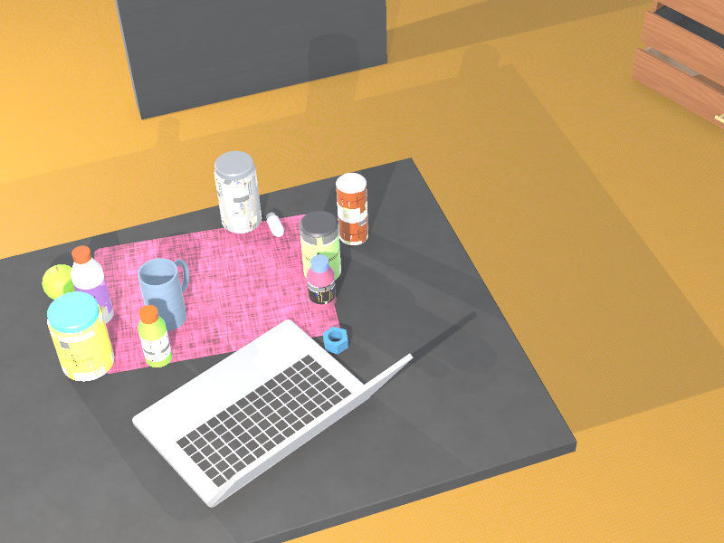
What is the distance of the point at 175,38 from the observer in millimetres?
3314

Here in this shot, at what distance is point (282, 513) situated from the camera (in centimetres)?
173.9

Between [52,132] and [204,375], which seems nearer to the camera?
[204,375]

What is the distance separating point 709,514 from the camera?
8.106ft

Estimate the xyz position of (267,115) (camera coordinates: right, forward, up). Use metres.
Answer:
(-0.278, 3.464, 0.458)

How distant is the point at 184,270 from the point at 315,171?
1311mm

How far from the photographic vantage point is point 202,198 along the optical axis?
3216 mm

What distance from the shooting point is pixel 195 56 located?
11.079ft

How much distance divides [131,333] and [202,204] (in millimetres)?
1237

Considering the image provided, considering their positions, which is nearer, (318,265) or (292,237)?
(318,265)

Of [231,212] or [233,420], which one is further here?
[231,212]

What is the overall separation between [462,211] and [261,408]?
1407 millimetres

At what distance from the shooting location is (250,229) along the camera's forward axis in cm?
215.3

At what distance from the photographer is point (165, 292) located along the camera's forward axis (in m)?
1.935

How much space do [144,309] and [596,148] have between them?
5.880 feet

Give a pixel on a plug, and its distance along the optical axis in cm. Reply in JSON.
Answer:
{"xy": [274, 224], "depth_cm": 214.3}

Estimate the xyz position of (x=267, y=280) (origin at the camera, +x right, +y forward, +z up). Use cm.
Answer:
(-16.6, 207.7, -1.5)

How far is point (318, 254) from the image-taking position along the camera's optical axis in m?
2.007
